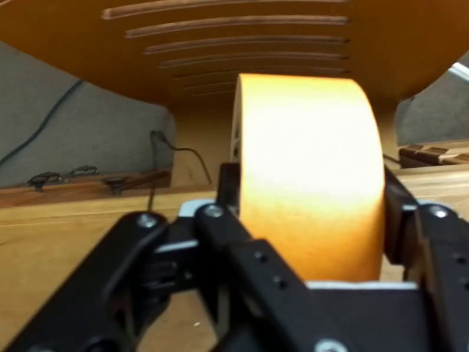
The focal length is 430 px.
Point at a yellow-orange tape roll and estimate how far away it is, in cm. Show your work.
Pixel: (311, 175)
Edges: (240, 177), (383, 177)
Span in the image = 383 − 240 = 143 px
Actual span ≈ 4.8 cm
Distance = focal length × actual span ÷ span in the image = 430 × 4.8 ÷ 143 = 14.4 cm
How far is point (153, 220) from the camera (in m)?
0.117
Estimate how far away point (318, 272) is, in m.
0.144
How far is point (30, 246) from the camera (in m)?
0.388
